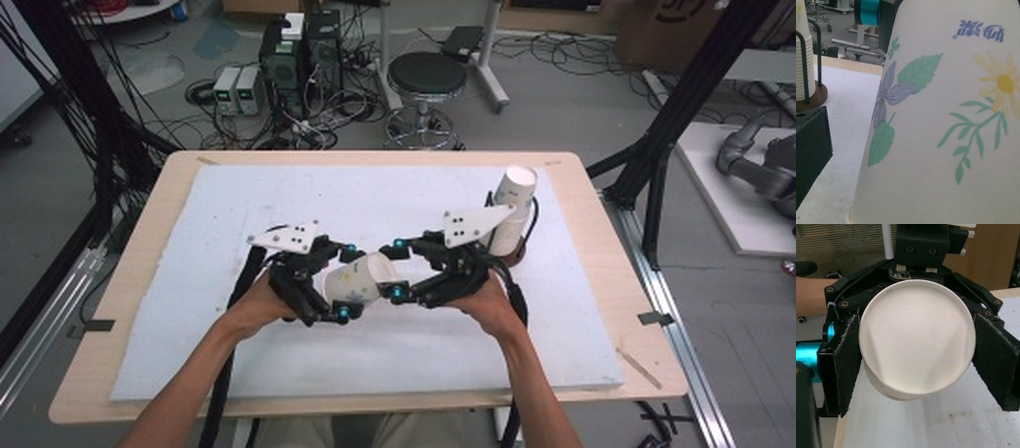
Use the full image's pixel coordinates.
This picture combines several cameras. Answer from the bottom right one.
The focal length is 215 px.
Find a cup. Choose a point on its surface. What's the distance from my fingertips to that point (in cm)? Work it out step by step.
Where the fingertips would meet: at (916, 354), depth ≈ 11.2 cm
Cup: at (917, 338), depth ≈ 10.0 cm
Forward = object depth − fingertip depth = 10.0 − 11.2 = -1.2 cm
Right of the fingertips ≈ 0.0 cm
Down from the fingertips ≈ -0.8 cm
Total distance = √(forward² + right² + down²) = √((-1.2)² + 0.0² + (-0.8)²) = 1.4 cm
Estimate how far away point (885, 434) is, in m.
0.273
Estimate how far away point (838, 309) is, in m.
0.159
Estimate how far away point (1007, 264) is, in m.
1.815
